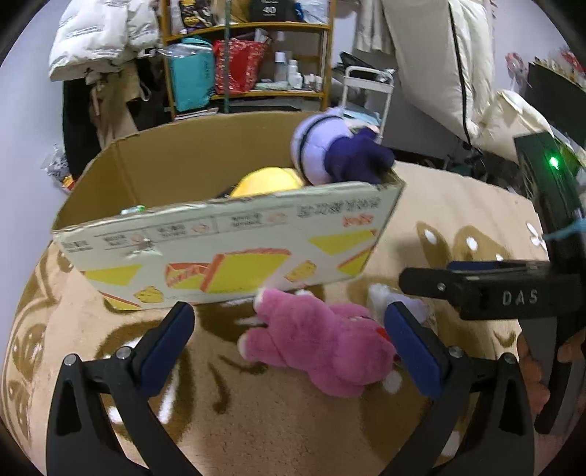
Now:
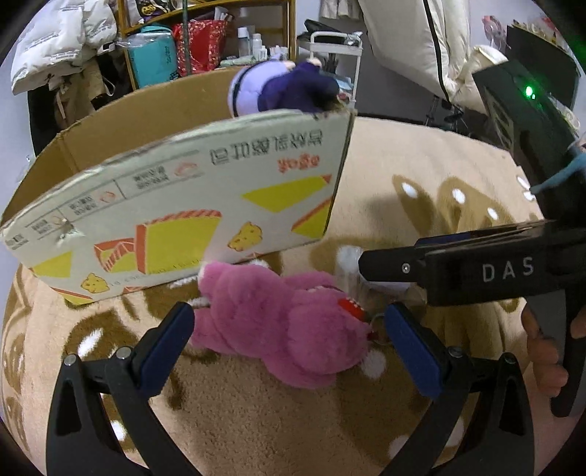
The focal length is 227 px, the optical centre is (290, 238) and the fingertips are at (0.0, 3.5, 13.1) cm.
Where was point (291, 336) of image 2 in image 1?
[338, 354]
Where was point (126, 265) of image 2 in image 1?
[191, 284]
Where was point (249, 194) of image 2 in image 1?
[315, 239]
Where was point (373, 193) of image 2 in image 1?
[400, 238]
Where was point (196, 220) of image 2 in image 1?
[269, 256]
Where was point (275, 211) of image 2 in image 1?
[330, 253]
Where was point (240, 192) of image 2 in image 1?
[308, 237]
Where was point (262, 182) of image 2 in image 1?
[326, 231]
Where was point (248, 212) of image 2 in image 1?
[310, 253]
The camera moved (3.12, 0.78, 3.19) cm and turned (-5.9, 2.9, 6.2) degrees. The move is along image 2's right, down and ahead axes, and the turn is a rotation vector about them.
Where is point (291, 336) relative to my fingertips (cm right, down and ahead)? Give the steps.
Same point in image 1: (338, 354)
Lens distortion: too large to triangulate
Estimated depth ≈ 10.6 cm
Right of the camera ≈ 0.1 cm
Down from the camera ≈ 4.9 cm
Offset = (right, down, depth) - fingertips = (0.1, 4.9, 10.6) - (0.0, 3.5, 13.1) = (0.1, 1.4, -2.5) cm
Between the fingers? maybe
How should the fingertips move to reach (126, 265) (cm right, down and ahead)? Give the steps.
Same point in image 1: (191, 284)
Lens distortion: too large to triangulate
Estimated depth ≈ 12.1 cm
Right of the camera ≈ -10.9 cm
Down from the camera ≈ 1.7 cm
Offset = (right, down, depth) - fingertips = (-10.9, 1.7, 12.1) - (0.0, 3.5, 13.1) = (-10.9, -1.8, -1.0) cm
Between the fingers? no
